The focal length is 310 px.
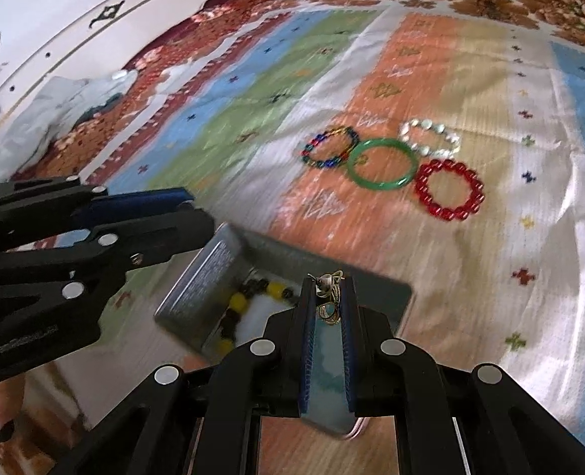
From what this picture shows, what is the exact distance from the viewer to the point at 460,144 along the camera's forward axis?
0.28 metres

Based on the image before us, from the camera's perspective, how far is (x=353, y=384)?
0.228 ft

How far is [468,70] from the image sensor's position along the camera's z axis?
35.1 centimetres

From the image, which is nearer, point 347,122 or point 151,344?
point 151,344

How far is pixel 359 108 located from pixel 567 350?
34.6 cm

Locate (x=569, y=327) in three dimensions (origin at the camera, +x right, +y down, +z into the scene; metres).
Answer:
(0.201, 0.074, 0.154)

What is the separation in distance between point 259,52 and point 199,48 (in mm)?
226

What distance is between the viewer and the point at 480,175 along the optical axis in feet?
0.84

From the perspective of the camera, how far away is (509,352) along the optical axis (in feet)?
0.54

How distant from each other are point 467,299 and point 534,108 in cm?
28.6

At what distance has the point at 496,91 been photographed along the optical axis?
1.023ft

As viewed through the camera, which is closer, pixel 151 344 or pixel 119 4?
pixel 151 344

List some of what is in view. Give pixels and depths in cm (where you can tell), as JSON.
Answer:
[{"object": "tin", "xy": [203, 283], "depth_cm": 21.5}, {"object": "white cabinet", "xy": [97, 17]}]

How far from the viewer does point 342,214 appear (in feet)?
0.91

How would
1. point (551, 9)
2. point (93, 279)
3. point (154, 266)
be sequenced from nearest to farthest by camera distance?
point (93, 279), point (154, 266), point (551, 9)

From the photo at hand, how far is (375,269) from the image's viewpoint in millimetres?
239

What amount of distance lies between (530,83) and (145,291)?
0.55 metres

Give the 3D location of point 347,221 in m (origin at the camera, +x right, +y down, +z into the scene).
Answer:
(0.048, -0.014, 0.271)
